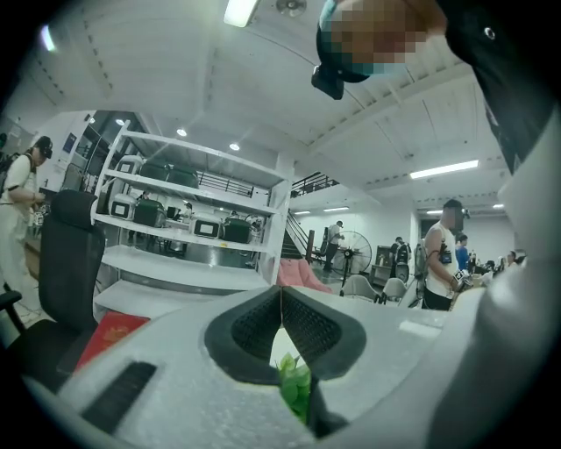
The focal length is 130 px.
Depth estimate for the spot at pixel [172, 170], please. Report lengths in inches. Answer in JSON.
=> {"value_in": 40.9}
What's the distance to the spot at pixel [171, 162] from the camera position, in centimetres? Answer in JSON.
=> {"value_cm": 135.6}
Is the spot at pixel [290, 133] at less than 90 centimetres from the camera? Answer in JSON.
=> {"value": false}
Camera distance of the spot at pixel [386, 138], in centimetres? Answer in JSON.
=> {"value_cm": 157.3}
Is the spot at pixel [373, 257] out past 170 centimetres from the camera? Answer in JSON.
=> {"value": true}
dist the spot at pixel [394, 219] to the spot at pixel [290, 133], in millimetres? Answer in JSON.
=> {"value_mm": 3931}
